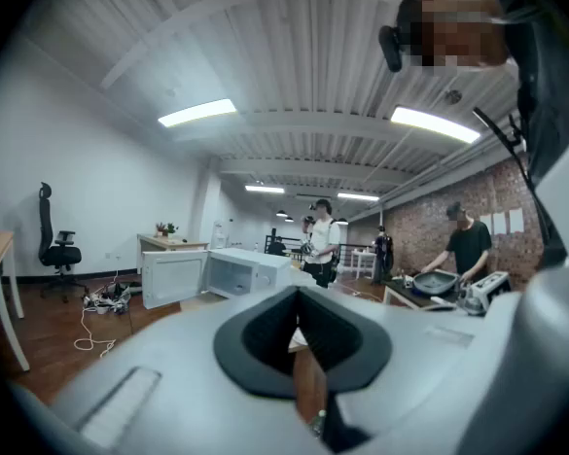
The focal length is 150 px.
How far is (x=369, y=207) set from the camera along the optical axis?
4535 mm

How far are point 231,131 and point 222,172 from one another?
1.88 meters

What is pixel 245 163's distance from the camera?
11.482ft

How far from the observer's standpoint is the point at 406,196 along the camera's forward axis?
3194 millimetres

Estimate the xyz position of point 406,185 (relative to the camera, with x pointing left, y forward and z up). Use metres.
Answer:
(-2.813, 2.687, 0.944)

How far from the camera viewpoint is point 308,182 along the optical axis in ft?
14.83

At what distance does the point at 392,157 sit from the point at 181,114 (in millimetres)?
3652

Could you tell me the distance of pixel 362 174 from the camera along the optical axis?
2.96 m

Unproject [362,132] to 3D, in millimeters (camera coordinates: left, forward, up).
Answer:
(-1056, 1611, 1290)

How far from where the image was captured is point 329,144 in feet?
8.05

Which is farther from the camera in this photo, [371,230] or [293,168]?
[371,230]

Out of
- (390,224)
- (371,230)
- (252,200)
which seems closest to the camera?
(390,224)

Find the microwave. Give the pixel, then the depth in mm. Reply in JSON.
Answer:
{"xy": [229, 272], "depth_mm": 825}

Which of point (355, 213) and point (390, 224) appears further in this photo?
point (355, 213)

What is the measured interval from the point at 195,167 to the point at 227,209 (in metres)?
1.75

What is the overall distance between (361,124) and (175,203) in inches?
146.69

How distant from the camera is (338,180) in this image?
13.225 feet

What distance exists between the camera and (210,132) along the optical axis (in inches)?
78.90
